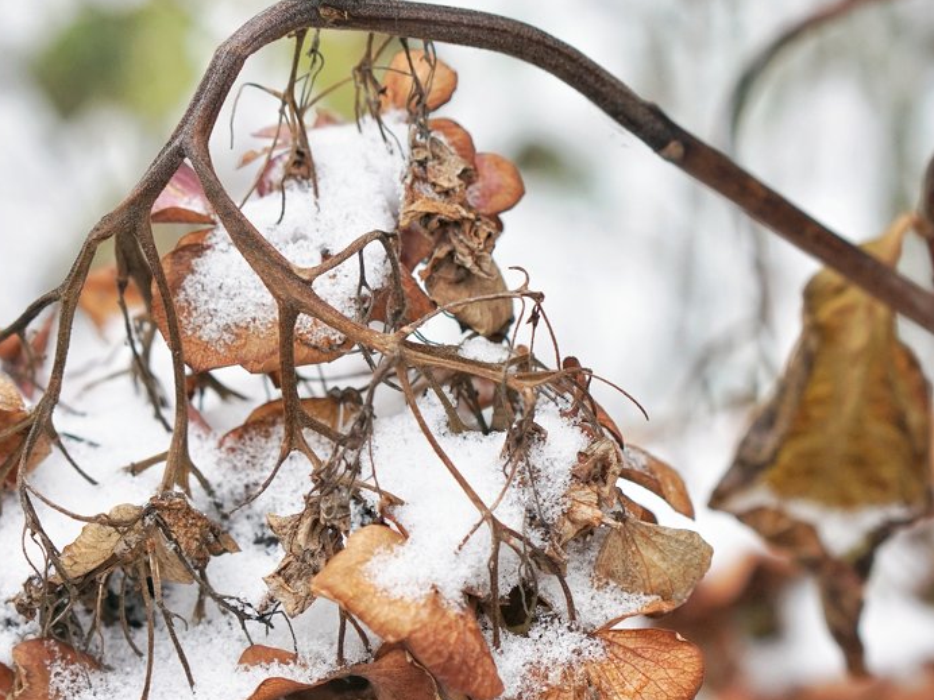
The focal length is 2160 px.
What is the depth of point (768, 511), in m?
0.384
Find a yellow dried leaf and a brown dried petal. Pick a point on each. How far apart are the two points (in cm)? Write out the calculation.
Yellow dried leaf: at (652, 559), depth ≈ 26.7 cm
Brown dried petal: at (410, 617), depth ≈ 25.0 cm
Offset across the image ≈ 3.0 cm
Depth offset = 26.7 - 25.0 = 1.7 cm
Total distance = √(offset across the image² + depth offset²) = √(3.0² + 1.7²) = 3.4 cm
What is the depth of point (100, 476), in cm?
29.9
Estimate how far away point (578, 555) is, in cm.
27.6
